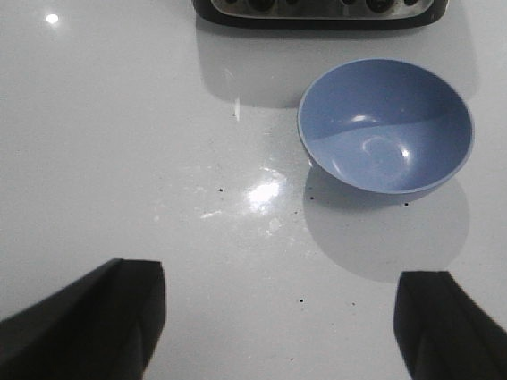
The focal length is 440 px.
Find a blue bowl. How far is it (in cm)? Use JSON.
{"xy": [384, 125], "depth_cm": 40.1}
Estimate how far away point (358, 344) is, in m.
0.309
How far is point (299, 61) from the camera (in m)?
0.455
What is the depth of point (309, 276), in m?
0.335
